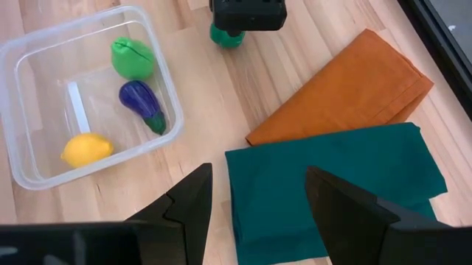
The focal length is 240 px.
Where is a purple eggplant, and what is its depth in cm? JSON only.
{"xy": [138, 99], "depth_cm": 27.7}
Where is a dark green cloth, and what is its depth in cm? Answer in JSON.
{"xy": [377, 157], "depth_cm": 28.0}
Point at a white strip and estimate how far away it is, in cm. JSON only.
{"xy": [82, 121], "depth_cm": 30.4}
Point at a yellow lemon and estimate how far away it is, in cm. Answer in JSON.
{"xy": [87, 148], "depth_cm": 25.6}
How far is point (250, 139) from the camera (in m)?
0.29
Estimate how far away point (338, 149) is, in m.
0.28
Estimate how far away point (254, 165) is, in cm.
27.4
